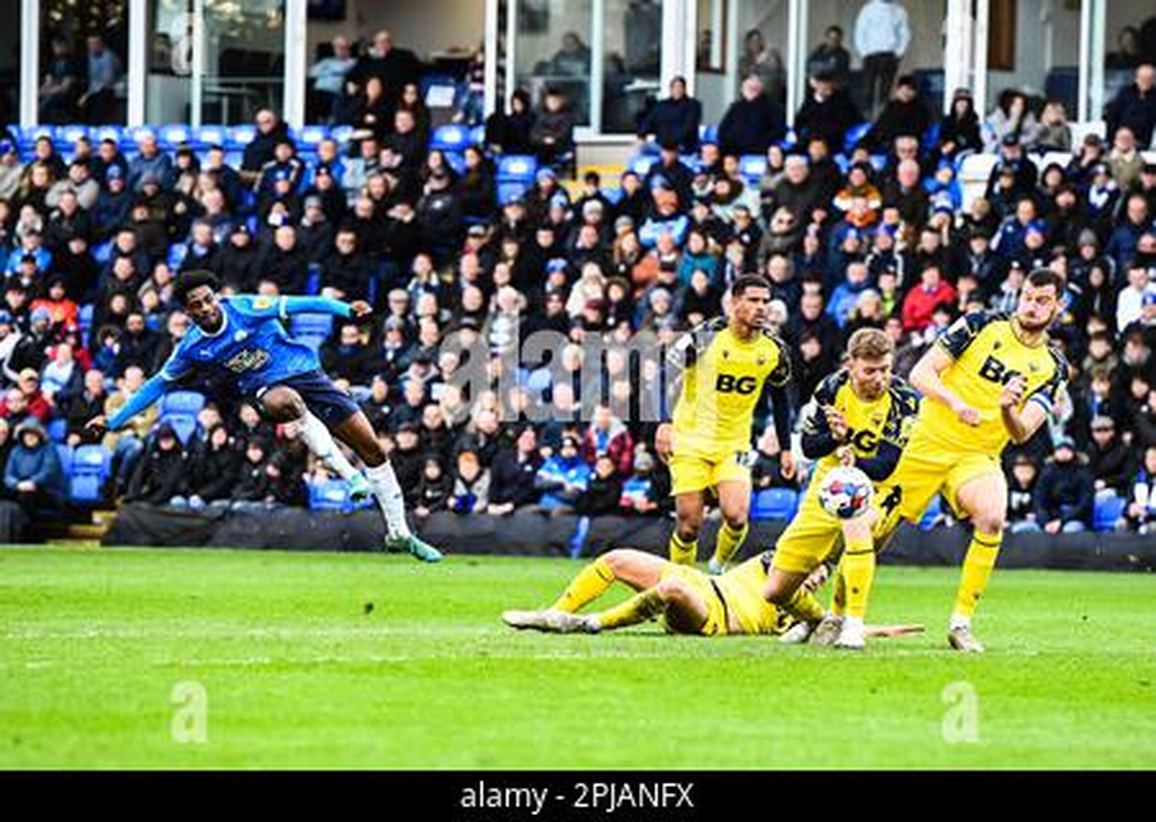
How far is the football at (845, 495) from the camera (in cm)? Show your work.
Endpoints: (817, 492), (873, 492)
Actual span ~ 30.5 cm
Span in the image = 873 - 817 = 56 px
Focal length ~ 2680 px
Depth = focal length * actual span / span in the image = 2680 * 30.5 / 56 = 1459.6 cm
